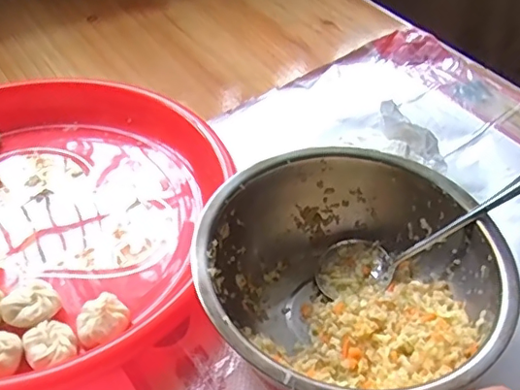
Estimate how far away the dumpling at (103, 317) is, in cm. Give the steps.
Edges: (77, 337), (128, 308)
Physical size ≈ 3.7 cm
Apparent size = √((128 - 77)² + (337 - 308)²) = 59 px
Focal length ≈ 550 px
Distance from the camera = focal length × physical size / apparent size = 550 × 3.7 / 59 = 34.5 cm
